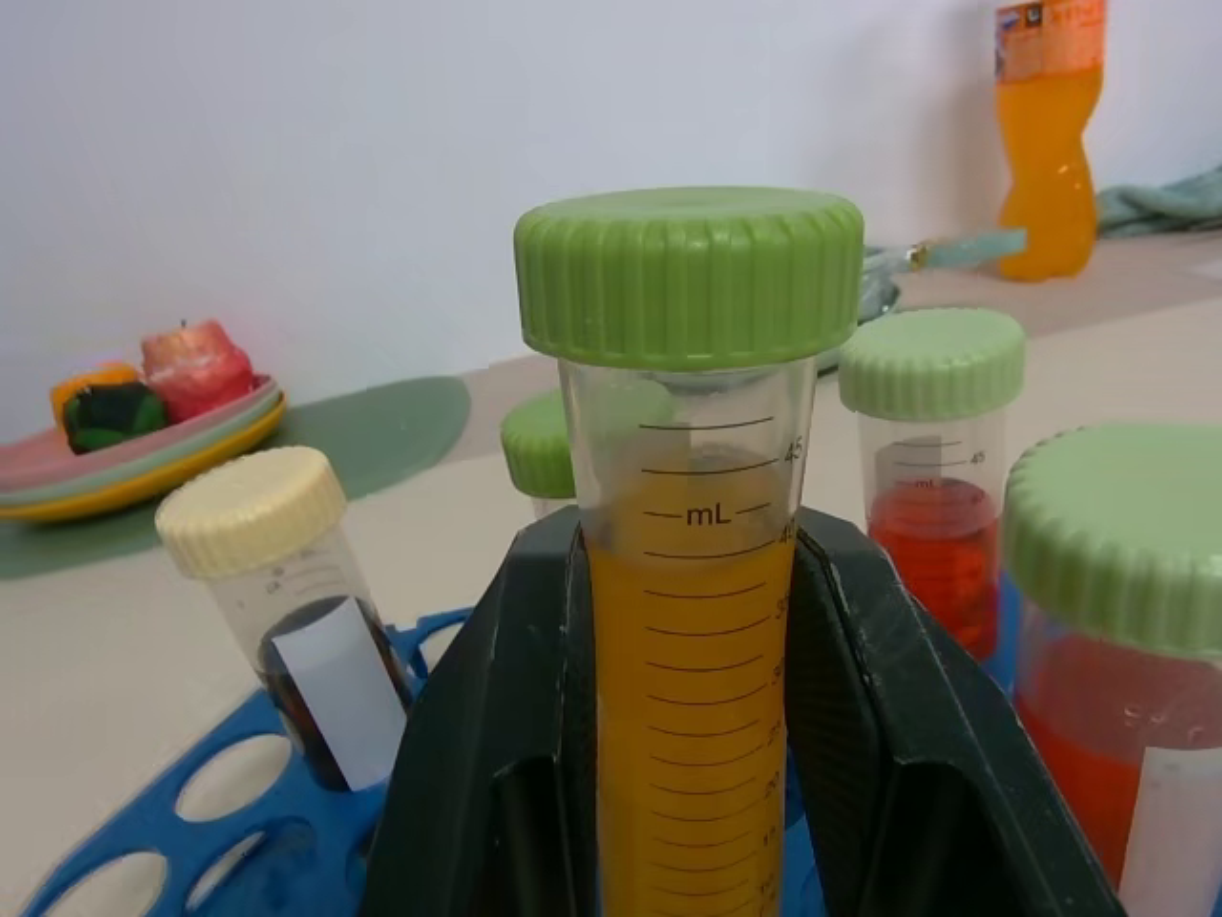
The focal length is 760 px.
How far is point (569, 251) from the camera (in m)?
0.065
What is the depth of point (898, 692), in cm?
6.1
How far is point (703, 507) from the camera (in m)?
0.075
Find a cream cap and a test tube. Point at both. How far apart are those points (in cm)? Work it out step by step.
Cream cap: at (260, 507), depth ≈ 15.1 cm
Test tube: at (930, 377), depth ≈ 13.9 cm
Gap across the image ≈ 13.1 cm
Depth gap = 15.1 − 13.9 = 1.2 cm
Distance = √(gap across the image² + depth gap²) = √(13.1² + 1.2²) = 13.2 cm
